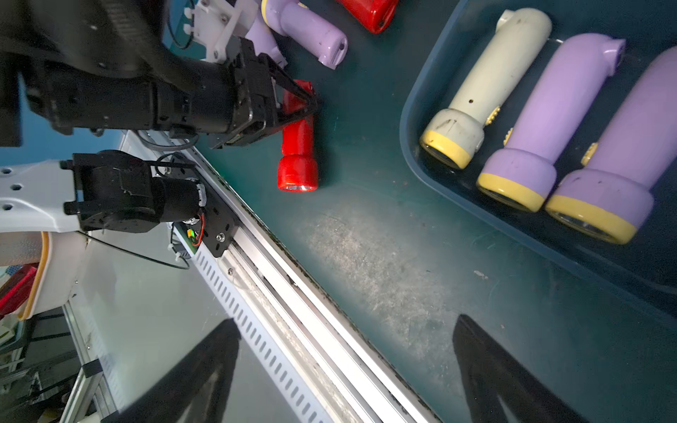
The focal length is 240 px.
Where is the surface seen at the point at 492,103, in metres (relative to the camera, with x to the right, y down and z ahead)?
(0.126, -0.075, 0.193)

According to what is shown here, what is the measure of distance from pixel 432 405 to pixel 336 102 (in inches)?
12.61

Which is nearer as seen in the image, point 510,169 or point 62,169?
point 510,169

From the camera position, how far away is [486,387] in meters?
0.08

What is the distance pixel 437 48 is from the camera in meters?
0.18

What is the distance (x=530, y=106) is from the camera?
0.18 metres

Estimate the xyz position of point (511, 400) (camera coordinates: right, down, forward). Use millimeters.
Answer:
(48, 51, 65)

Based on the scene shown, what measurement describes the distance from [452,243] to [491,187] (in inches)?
2.64

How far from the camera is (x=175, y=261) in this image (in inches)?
16.51

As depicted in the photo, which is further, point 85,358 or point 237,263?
point 85,358

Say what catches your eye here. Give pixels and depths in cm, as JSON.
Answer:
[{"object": "red flashlight", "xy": [297, 153], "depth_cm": 27.4}, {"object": "pale green flashlight", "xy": [486, 84], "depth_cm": 19.2}]

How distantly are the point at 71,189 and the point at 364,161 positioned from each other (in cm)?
30.8

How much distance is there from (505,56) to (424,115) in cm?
7.1

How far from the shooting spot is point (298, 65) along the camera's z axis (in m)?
0.32

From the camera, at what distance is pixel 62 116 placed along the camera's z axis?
0.15m

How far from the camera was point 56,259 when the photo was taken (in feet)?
1.76

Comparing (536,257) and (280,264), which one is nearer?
(536,257)

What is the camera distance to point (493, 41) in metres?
0.20
